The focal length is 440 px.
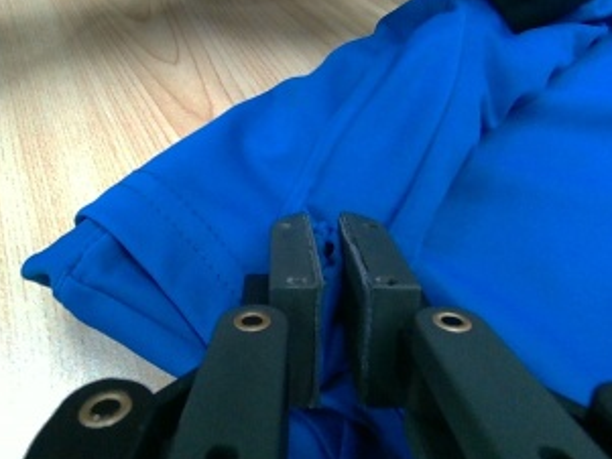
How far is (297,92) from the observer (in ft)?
0.53

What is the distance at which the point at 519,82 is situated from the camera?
14.9 centimetres

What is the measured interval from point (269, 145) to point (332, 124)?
0.02 m

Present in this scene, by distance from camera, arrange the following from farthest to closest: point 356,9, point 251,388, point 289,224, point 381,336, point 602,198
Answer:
point 356,9, point 602,198, point 289,224, point 381,336, point 251,388

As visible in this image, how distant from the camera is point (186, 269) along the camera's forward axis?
3.76 inches

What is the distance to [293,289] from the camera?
76 millimetres

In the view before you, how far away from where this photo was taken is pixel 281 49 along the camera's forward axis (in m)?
0.18

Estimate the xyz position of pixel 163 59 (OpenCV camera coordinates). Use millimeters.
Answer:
(-60, -72, 183)

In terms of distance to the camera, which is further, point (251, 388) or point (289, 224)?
point (289, 224)

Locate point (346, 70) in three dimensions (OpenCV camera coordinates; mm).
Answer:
(15, -60, 166)

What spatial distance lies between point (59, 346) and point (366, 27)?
16.4 centimetres

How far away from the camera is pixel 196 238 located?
101 millimetres

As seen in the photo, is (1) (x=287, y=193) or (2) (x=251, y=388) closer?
(2) (x=251, y=388)

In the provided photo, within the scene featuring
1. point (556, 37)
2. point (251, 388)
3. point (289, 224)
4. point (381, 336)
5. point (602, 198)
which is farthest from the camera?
point (556, 37)

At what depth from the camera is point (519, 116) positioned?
151 millimetres

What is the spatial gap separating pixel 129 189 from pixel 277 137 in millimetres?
54

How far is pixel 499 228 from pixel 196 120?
0.11 meters

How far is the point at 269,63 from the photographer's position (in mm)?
176

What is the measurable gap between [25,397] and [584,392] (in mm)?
128

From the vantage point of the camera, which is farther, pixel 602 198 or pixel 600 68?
pixel 600 68

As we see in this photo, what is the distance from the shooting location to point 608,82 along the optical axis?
0.16m

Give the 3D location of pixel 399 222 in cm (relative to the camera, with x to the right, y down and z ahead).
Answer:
(2.2, -0.2, 10.8)

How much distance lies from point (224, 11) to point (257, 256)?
0.481ft
